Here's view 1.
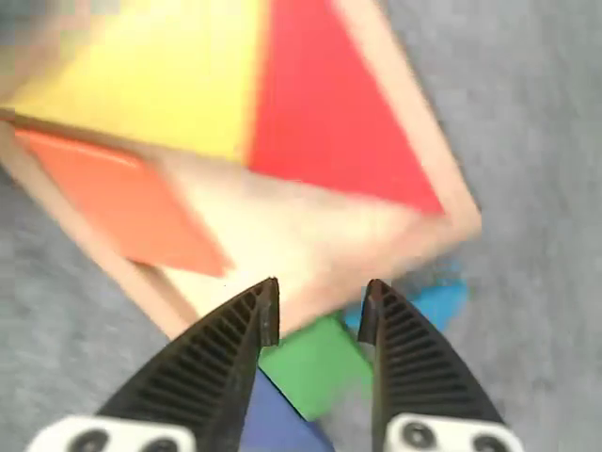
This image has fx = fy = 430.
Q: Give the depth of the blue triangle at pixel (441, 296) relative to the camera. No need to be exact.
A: approx. 17 cm
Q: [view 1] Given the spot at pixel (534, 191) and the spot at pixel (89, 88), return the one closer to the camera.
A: the spot at pixel (89, 88)
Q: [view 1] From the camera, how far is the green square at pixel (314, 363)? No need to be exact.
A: approx. 18 cm
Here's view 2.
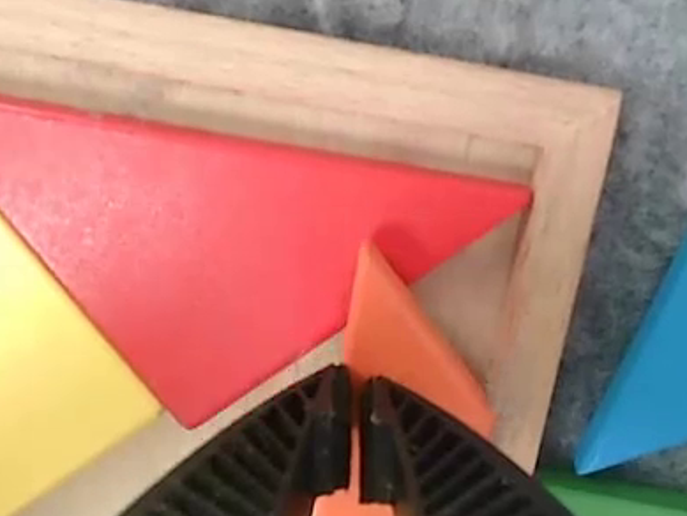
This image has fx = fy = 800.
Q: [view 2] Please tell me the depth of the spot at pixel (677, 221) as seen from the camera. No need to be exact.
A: approx. 13 cm
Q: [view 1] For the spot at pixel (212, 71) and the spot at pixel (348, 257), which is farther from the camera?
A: the spot at pixel (348, 257)
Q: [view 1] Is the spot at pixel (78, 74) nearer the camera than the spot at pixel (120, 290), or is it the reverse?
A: the spot at pixel (78, 74)
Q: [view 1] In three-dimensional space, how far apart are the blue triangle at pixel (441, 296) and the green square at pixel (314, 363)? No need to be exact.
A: approx. 6 cm
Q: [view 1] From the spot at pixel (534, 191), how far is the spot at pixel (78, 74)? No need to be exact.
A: approx. 16 cm
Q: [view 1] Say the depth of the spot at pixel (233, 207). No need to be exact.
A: approx. 16 cm
